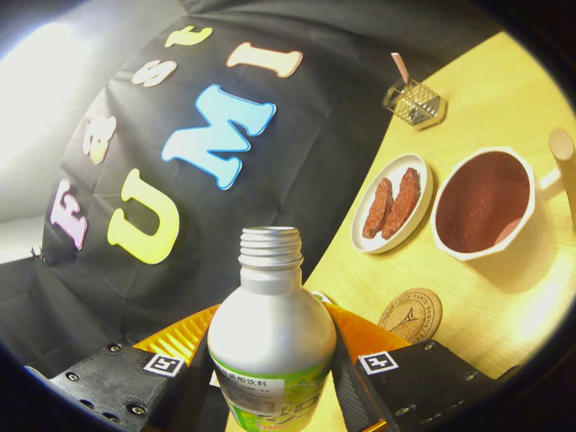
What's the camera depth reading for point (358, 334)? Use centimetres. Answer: about 9.5 centimetres
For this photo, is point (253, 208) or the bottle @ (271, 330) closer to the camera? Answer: the bottle @ (271, 330)
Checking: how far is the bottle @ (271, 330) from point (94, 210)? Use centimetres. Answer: about 92.0 centimetres
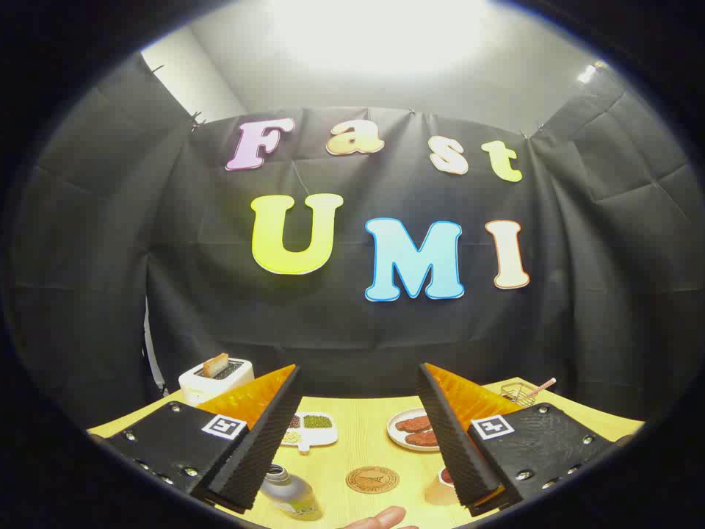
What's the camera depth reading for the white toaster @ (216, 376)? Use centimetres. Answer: about 42.3 centimetres
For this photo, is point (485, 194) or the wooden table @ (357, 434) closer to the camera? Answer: the wooden table @ (357, 434)
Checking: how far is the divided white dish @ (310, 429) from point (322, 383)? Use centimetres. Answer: about 27.5 centimetres
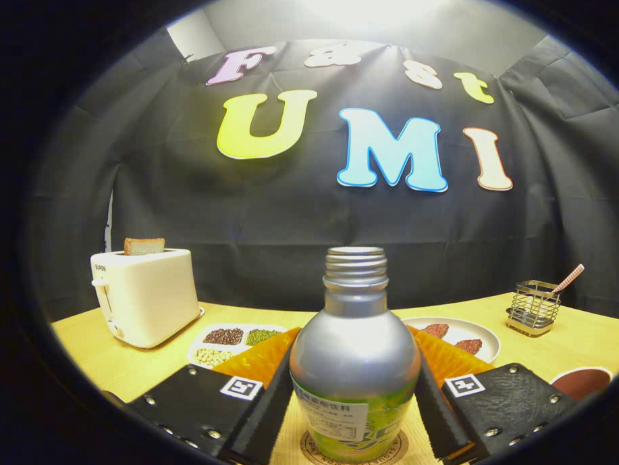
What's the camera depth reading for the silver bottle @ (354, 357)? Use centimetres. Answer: about 7.7 centimetres
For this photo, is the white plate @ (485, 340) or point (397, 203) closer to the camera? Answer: the white plate @ (485, 340)
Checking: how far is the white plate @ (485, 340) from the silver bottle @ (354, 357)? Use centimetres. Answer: about 30.2 centimetres
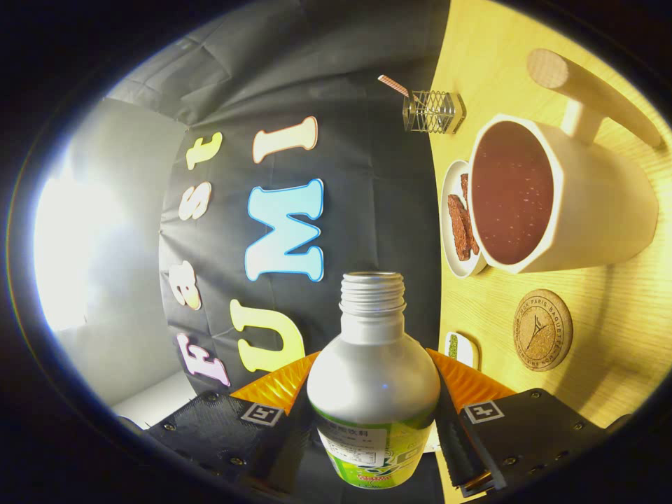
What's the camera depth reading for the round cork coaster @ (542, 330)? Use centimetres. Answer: about 12.4 centimetres
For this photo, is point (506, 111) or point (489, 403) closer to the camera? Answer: point (489, 403)
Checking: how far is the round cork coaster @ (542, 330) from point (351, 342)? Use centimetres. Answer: about 17.1 centimetres
